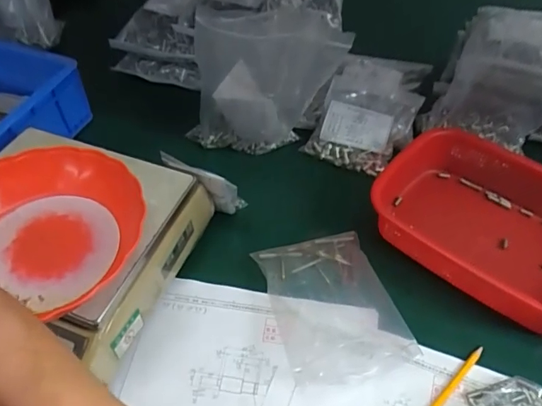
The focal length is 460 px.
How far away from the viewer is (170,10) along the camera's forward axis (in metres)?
0.744

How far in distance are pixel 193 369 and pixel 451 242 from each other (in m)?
0.359

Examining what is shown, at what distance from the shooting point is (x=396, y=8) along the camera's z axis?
3.405 ft

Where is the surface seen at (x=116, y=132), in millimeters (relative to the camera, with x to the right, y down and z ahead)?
(-252, -116, 748)

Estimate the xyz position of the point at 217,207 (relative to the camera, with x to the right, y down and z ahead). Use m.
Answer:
(-0.072, 0.006, 0.613)

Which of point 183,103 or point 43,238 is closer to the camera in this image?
point 43,238

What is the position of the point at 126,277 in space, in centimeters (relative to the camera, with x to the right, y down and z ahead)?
(-14.5, 7.5, 45.7)

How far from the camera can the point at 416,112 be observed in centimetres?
70.8

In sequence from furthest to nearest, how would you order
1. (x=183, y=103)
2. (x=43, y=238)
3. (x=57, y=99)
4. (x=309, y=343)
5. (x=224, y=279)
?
(x=183, y=103) > (x=57, y=99) > (x=224, y=279) > (x=309, y=343) > (x=43, y=238)

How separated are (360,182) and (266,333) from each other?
0.268 metres

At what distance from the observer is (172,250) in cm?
53.4

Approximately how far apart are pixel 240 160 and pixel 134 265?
30.1 centimetres

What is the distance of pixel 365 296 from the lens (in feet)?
1.832

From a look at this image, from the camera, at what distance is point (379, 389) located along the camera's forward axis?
491 millimetres

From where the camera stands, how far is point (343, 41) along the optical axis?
54.9cm

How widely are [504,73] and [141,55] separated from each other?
55.4cm

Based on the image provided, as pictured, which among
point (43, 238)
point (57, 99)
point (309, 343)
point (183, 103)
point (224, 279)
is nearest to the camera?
point (43, 238)

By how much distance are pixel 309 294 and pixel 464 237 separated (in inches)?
8.59

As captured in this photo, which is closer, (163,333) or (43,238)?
(43,238)

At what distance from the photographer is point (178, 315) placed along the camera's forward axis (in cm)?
55.1

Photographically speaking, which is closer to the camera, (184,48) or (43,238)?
(43,238)

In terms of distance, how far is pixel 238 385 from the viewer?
1.637 ft

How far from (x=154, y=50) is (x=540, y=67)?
1.890 feet
